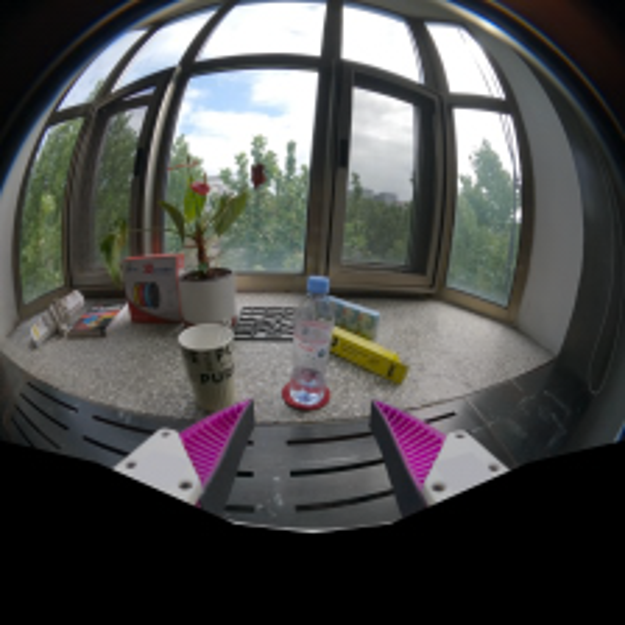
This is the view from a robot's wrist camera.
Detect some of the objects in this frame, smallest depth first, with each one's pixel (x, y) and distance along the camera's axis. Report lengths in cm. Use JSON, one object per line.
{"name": "white paper cup", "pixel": [205, 347], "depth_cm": 32.0}
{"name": "clear plastic water bottle", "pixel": [313, 325], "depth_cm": 35.3}
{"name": "yellow box", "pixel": [364, 352], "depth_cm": 52.7}
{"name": "green potted plant", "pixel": [205, 291], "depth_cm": 58.8}
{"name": "white flower pot", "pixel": [202, 302], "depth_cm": 59.7}
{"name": "red and white box", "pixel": [152, 283], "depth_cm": 62.0}
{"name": "light blue box", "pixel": [350, 316], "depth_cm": 66.4}

